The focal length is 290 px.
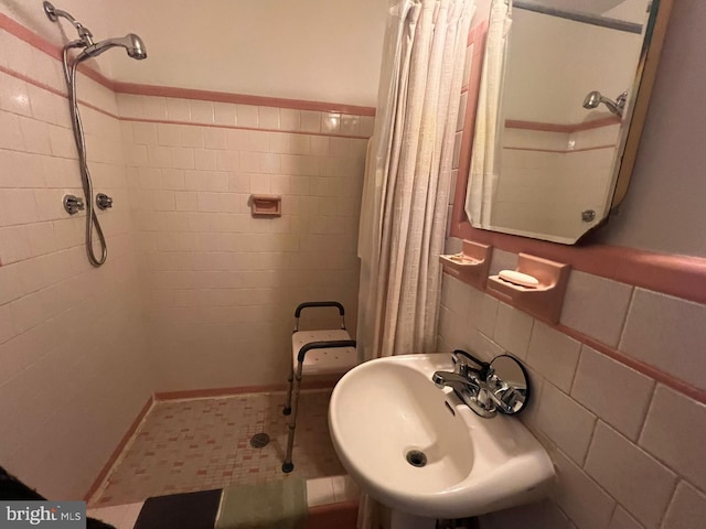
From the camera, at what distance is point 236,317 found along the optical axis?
175cm

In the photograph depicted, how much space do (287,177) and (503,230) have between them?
120 centimetres

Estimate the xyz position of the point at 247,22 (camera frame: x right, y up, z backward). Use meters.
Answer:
(-0.54, 1.23, -1.45)

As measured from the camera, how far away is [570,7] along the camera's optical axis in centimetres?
60

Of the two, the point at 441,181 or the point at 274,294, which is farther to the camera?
the point at 274,294

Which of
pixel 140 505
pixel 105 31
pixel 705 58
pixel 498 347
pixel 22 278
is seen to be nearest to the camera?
pixel 705 58

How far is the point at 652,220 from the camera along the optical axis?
1.43ft

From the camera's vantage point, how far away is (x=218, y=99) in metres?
1.45

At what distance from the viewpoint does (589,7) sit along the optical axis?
0.55m

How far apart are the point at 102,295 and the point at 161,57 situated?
3.92ft

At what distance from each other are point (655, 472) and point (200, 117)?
192 cm

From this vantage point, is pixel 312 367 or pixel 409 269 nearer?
pixel 409 269

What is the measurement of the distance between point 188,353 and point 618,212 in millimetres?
2041

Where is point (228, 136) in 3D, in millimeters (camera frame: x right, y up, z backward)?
(-650, 673, -1493)

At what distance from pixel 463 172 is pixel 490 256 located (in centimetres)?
29

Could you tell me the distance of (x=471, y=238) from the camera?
866mm

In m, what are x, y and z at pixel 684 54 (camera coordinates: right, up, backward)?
(0.46, 0.29, -0.40)

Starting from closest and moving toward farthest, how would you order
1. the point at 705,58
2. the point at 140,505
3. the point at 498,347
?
1. the point at 705,58
2. the point at 498,347
3. the point at 140,505

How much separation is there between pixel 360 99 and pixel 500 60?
971 mm

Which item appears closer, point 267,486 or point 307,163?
point 267,486

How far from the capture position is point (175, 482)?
4.39 ft

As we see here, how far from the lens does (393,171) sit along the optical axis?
36.8 inches

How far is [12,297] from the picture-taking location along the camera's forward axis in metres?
0.88
